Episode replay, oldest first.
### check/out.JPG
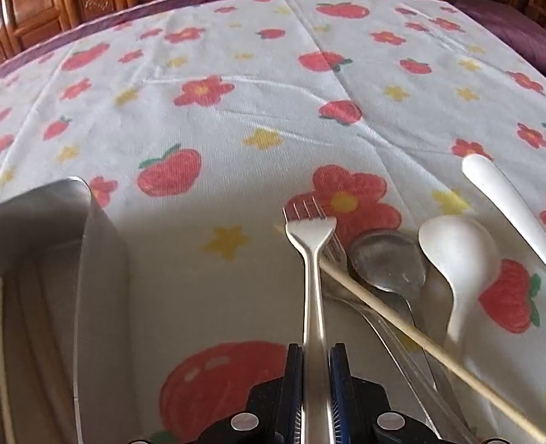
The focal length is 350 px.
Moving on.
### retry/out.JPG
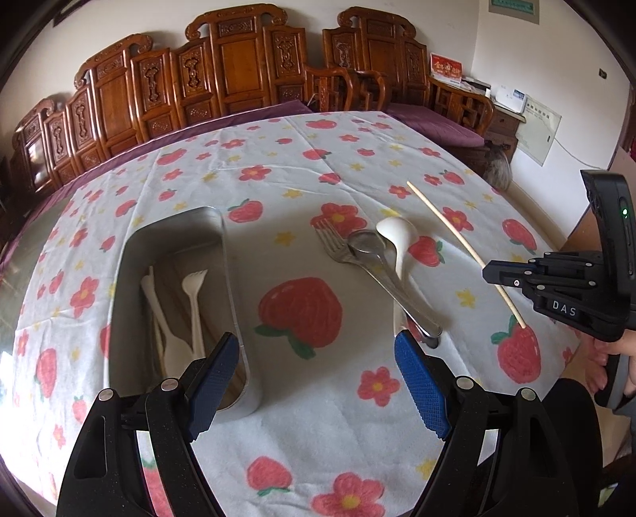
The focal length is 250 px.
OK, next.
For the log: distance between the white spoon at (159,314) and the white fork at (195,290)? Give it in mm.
52

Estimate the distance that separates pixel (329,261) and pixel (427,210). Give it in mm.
180

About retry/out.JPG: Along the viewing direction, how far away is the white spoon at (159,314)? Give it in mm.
212

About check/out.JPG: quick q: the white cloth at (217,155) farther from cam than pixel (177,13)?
No

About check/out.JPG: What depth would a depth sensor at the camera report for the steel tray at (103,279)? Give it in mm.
154

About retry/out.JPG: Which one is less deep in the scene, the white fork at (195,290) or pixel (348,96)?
white fork at (195,290)

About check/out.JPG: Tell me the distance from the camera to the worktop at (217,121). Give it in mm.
275

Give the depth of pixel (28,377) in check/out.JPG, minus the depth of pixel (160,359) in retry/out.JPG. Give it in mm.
-30

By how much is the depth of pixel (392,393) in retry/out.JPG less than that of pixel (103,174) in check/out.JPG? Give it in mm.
70

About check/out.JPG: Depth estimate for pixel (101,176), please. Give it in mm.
249

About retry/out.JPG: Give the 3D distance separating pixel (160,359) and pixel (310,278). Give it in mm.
173

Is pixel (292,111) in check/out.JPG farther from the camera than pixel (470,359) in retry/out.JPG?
Yes

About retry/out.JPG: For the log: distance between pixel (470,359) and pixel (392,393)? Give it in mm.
89

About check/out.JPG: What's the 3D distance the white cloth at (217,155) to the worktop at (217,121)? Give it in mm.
43

